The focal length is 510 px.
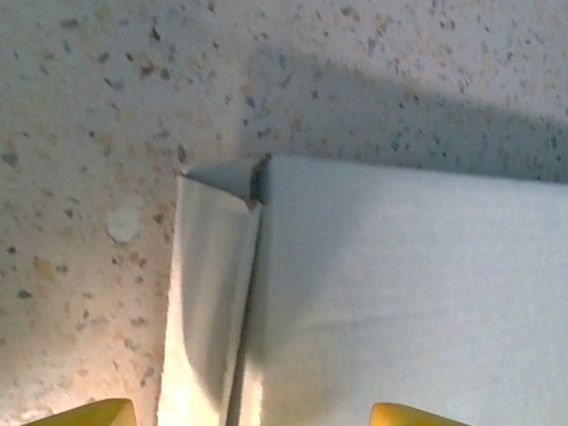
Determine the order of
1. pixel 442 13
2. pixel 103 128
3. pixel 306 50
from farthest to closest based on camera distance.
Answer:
1. pixel 442 13
2. pixel 306 50
3. pixel 103 128

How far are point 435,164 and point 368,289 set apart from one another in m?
0.072

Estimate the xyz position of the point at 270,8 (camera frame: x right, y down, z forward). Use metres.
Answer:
(-0.003, -0.047, 0.120)

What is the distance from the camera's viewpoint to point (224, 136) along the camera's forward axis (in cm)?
11.8

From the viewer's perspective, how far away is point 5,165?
92 millimetres

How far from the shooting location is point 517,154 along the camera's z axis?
0.619ft

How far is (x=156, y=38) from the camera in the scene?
0.106m

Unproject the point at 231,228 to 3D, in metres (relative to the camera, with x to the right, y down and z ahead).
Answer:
(-0.010, 0.003, 0.092)

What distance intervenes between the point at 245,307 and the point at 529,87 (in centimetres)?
14.5

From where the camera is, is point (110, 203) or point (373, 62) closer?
point (110, 203)

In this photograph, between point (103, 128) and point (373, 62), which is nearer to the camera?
point (103, 128)

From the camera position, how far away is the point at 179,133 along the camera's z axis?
0.112m

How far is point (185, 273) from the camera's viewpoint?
109 millimetres

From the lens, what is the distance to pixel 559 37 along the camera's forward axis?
0.191 m

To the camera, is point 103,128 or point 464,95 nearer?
point 103,128

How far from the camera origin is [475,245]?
0.127m

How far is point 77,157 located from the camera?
0.327ft

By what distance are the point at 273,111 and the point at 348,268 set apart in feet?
0.150

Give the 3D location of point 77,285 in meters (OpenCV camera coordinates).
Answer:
(-0.043, 0.015, 0.103)

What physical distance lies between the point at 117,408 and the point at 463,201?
0.087 meters

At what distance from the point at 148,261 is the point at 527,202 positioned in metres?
0.100

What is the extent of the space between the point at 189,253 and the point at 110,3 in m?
0.052

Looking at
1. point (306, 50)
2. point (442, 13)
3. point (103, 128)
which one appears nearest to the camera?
point (103, 128)
